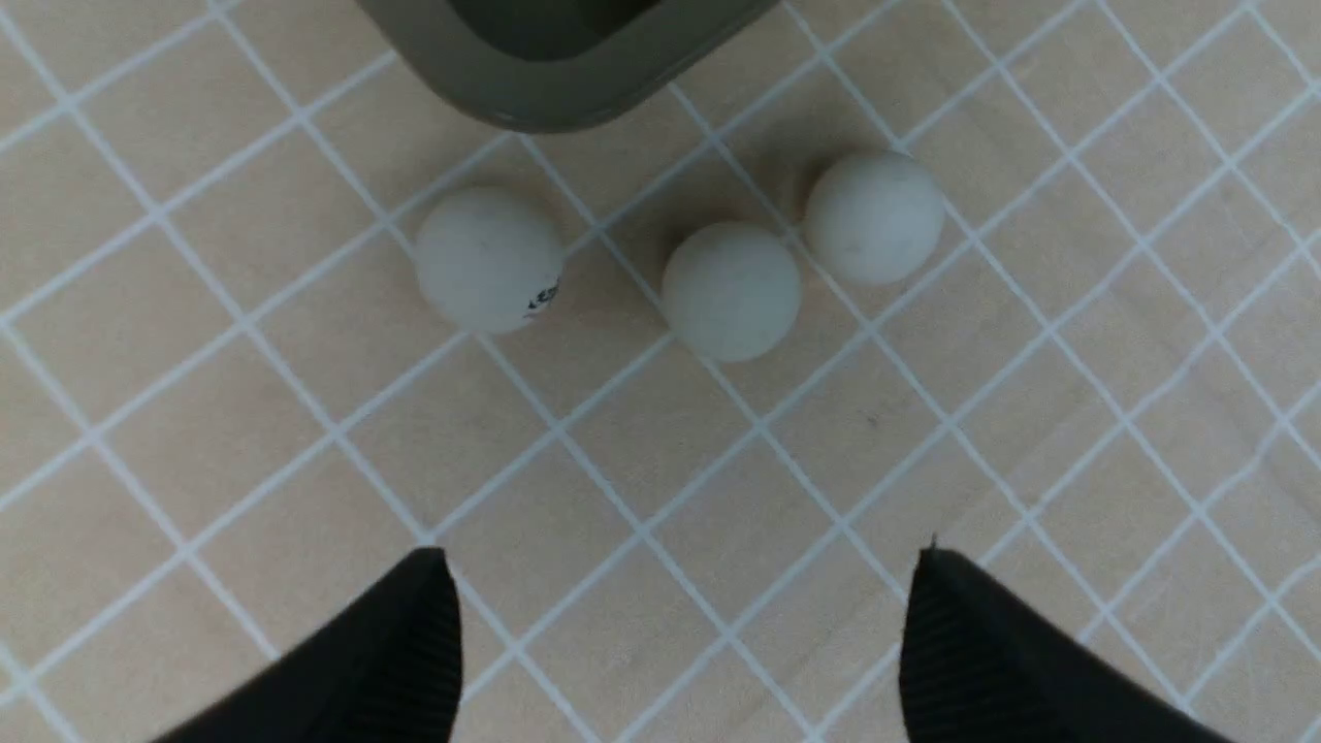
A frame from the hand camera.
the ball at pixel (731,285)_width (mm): 39
